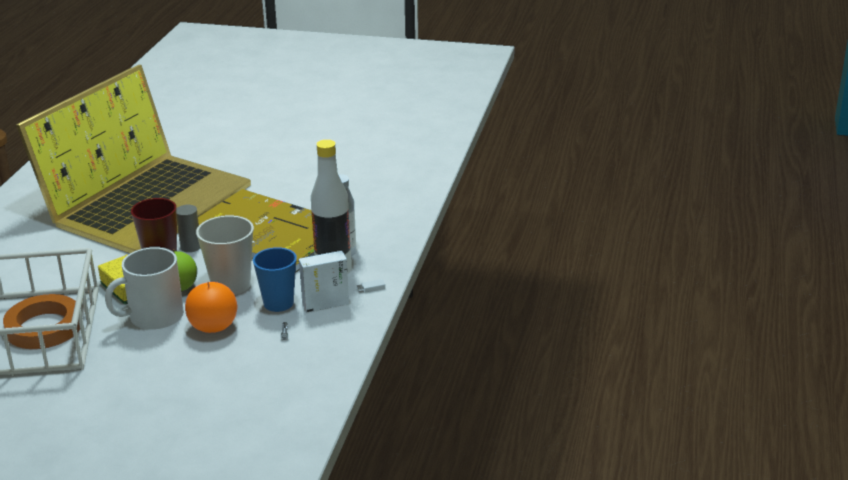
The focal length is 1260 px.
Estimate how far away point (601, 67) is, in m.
4.772
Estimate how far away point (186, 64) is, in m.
2.848
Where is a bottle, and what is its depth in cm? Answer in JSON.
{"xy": [330, 206], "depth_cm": 199.3}
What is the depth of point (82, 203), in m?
2.259
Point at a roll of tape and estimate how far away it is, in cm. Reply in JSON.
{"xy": [37, 309], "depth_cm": 197.5}
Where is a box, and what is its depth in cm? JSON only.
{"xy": [324, 281], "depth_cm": 195.8}
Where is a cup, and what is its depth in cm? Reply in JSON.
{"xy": [156, 223], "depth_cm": 202.5}
